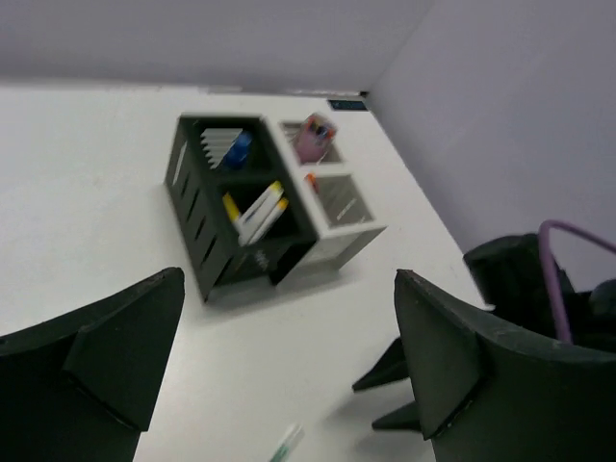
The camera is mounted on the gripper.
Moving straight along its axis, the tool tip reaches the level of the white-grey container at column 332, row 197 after 29.7 cm.
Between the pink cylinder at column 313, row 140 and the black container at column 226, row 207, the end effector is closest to the black container.
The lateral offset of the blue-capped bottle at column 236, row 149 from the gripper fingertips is 6.9 cm to the left.
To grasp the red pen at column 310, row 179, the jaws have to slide right.
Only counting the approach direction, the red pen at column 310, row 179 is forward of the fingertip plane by 26.3 cm.
